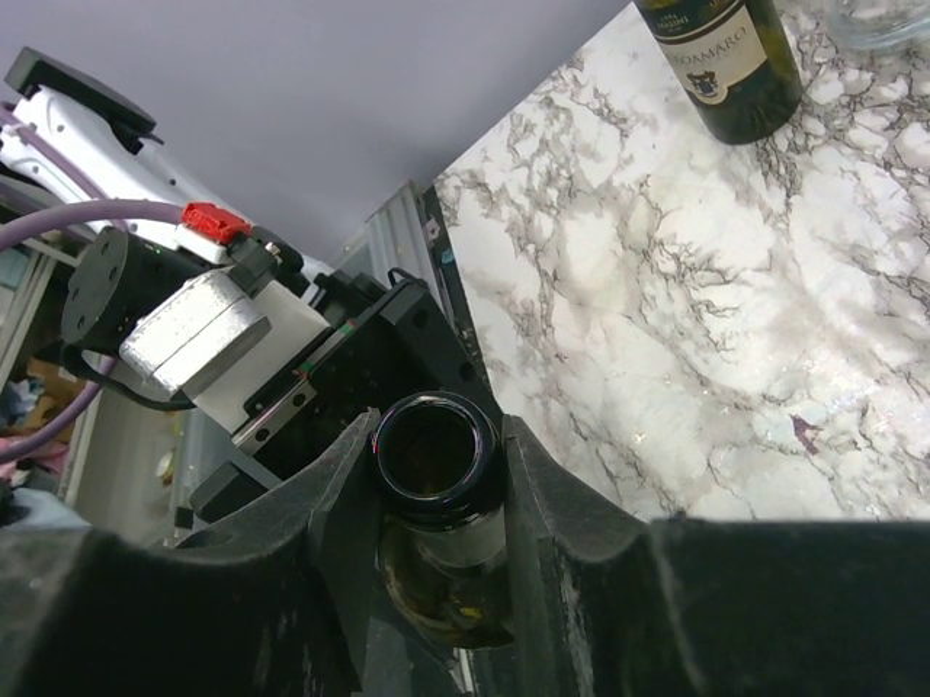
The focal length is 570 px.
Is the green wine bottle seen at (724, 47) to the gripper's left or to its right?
right
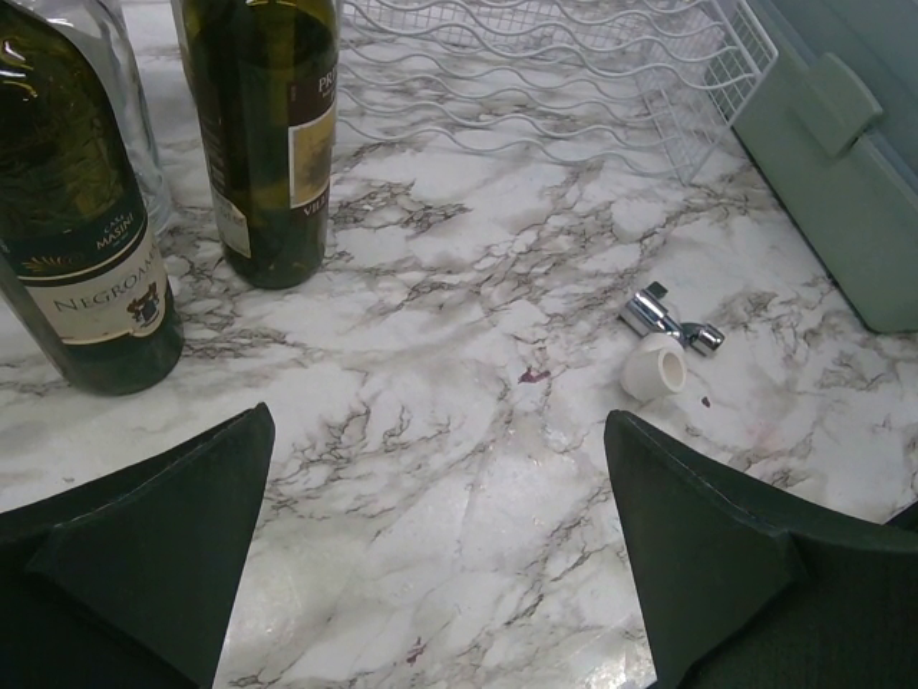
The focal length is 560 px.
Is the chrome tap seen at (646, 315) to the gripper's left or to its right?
right
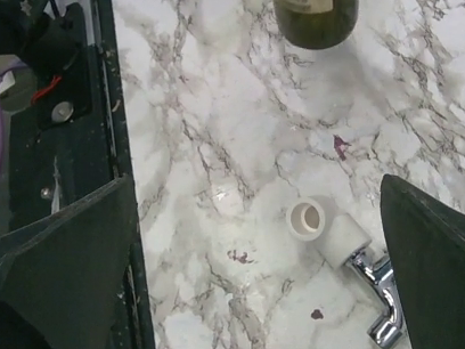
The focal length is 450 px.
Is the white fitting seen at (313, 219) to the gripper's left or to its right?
right
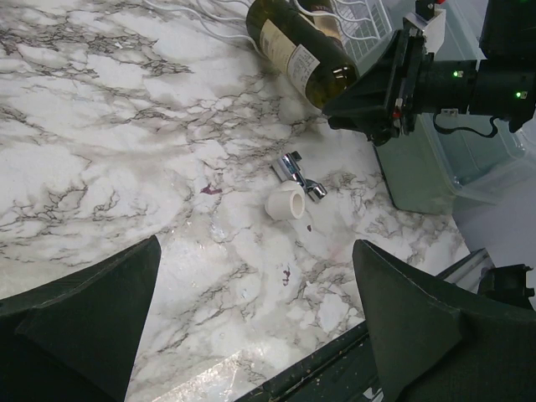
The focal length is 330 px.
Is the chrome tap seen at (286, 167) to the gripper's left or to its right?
right
